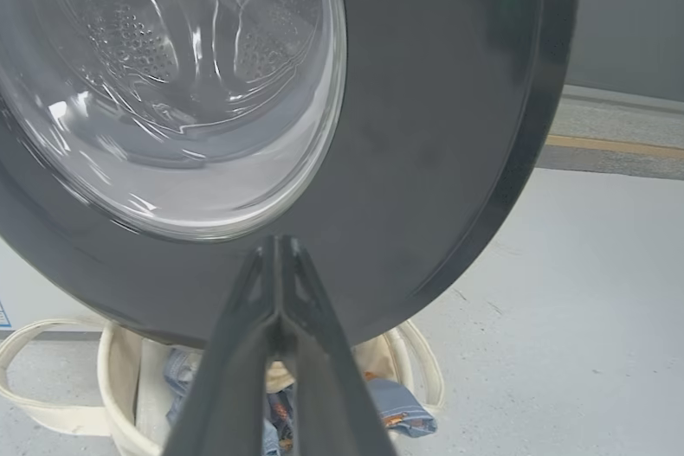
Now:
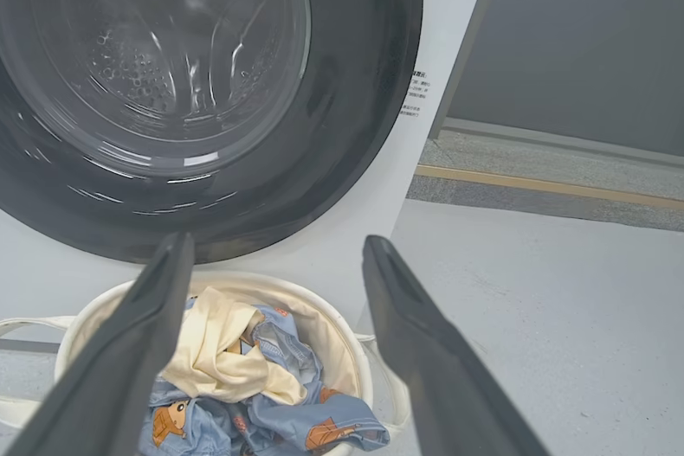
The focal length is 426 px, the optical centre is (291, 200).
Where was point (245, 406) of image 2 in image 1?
[285, 393]
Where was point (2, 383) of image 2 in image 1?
[33, 376]
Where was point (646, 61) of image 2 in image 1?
[655, 5]
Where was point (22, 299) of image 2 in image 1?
[45, 293]
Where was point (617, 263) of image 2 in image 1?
[622, 215]
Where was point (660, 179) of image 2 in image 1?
[663, 127]
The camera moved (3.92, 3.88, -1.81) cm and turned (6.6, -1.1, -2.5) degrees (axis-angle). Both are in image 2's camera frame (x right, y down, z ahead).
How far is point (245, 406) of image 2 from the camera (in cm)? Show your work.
In image 1: (285, 393)
Lens distortion: small
Corrected for the turn = (285, 393) rotated by (-6.6, 1.1, 2.5) degrees = (283, 455)
Disparity in y = 455 - 406 = 49 px
Pixels from centre = 455 - 200 = 255 px
Depth = (focal length * move down - pixels from centre * move ahead) / disparity = (426 * 3.88 - 255 * (-1.81)) / 49 = (1652.88 - (-461.55)) / 49 = 2114.43 / 49 = 43.2 cm
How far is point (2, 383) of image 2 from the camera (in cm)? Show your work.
In image 1: (33, 376)
Lens distortion: too large to triangulate
Depth ~ 57.4 cm
